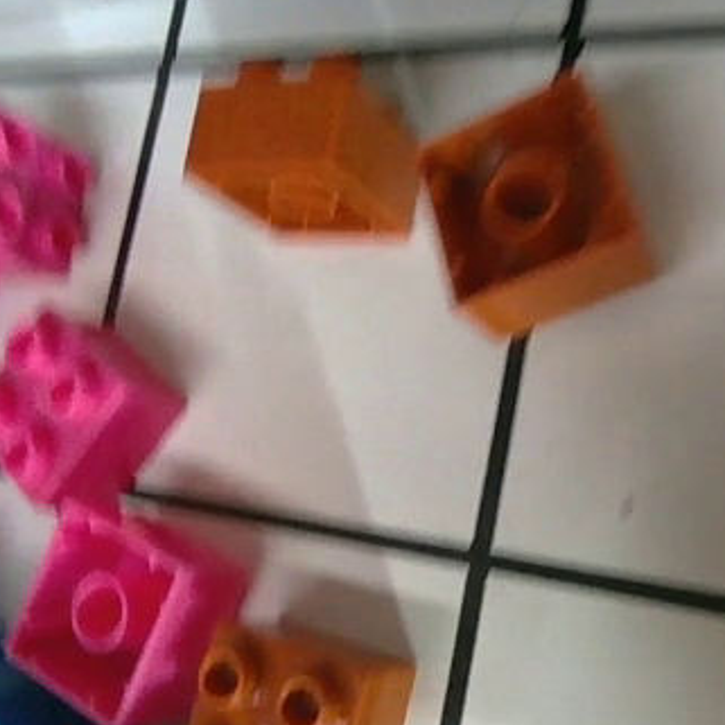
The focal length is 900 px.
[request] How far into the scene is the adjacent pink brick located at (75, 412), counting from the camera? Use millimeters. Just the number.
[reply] 172
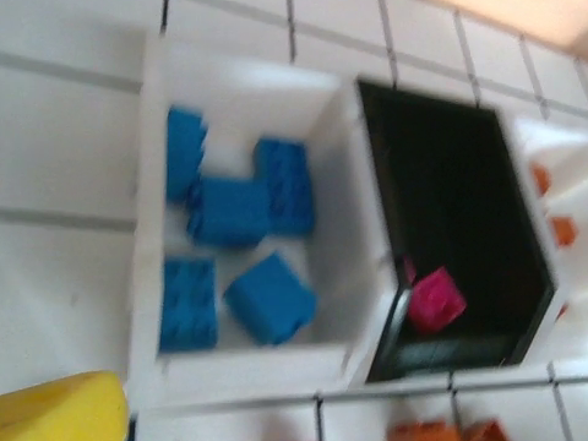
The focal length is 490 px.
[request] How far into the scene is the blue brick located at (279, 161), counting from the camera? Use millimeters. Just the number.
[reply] 317
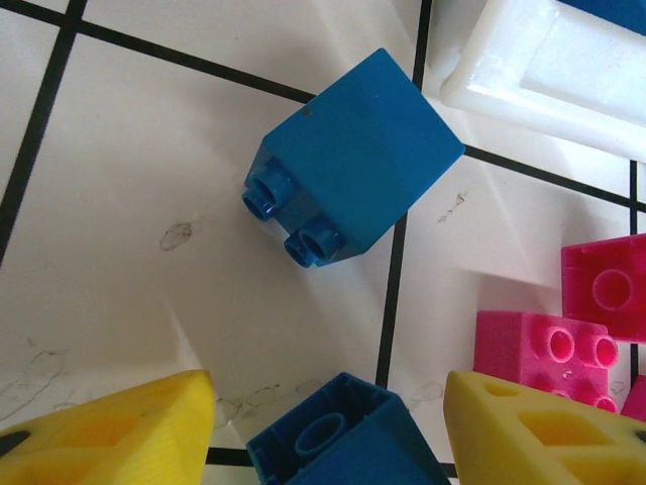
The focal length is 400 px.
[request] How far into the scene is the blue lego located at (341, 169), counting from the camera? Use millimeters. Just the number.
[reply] 84
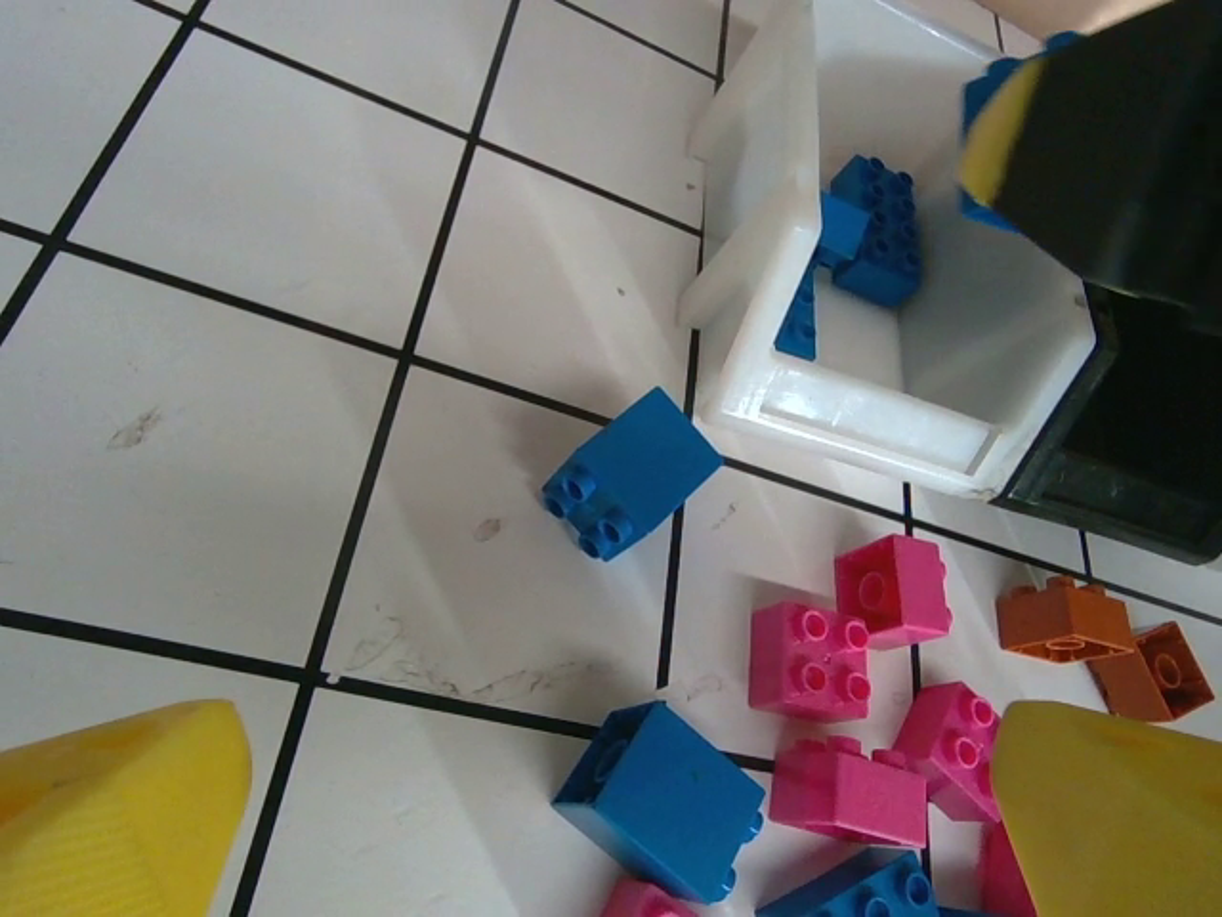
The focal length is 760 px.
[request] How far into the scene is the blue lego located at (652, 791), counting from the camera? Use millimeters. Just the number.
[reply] 185
